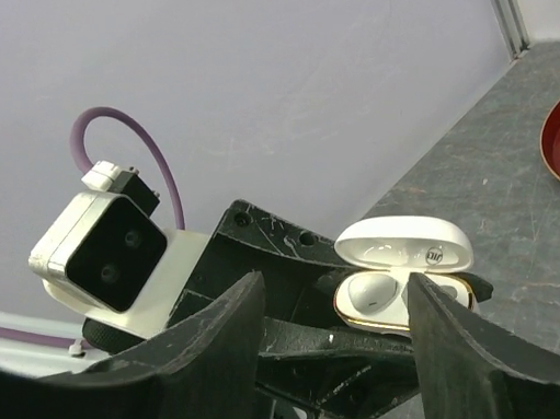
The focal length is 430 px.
- Is the fingertip distance to the lid shorter than 0.6 inches?
(a) Yes
(b) No
- b
- Is the charging case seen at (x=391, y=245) inside 2 inches of the manipulator's finger tips?
(a) Yes
(b) No
- a
- Fingertips: closer than 0.34 inches to the earbud seen at (x=372, y=291)?
(a) Yes
(b) No
- b
